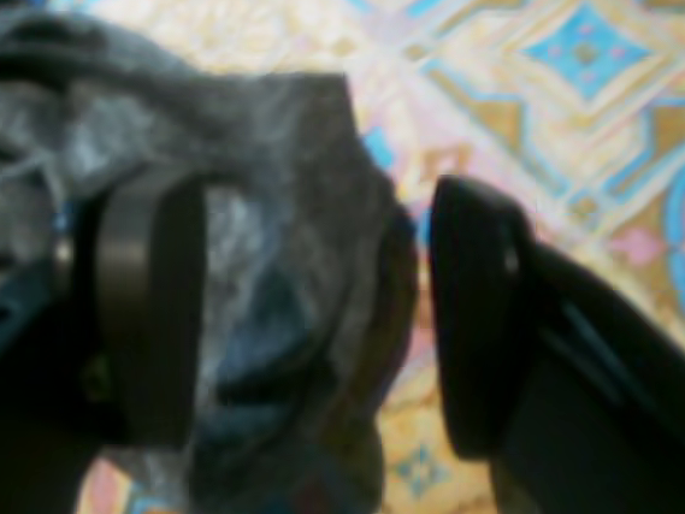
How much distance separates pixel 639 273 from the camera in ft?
0.576

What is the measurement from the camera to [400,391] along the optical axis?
0.167m

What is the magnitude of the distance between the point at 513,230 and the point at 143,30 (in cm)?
18.3

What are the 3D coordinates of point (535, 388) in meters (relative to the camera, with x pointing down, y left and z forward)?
(0.017, -0.025, 0.088)

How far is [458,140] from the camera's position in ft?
0.651

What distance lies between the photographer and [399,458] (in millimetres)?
160

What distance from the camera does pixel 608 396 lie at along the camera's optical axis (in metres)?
0.073

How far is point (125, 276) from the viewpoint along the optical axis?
3.19 inches

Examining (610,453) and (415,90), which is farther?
(415,90)

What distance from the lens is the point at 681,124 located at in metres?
0.195

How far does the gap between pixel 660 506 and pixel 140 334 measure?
6.1 centimetres

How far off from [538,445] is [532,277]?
22 millimetres

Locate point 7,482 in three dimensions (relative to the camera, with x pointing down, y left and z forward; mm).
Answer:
(25, 37, 71)

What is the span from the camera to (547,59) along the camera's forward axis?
20.9 cm

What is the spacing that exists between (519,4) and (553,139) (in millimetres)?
54

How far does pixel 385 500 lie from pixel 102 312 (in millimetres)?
99

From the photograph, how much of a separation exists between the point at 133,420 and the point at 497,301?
0.172ft

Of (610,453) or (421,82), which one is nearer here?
(610,453)

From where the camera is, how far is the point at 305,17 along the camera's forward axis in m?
0.226

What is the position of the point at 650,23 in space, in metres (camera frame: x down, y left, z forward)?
(-0.073, -0.096, 0.212)
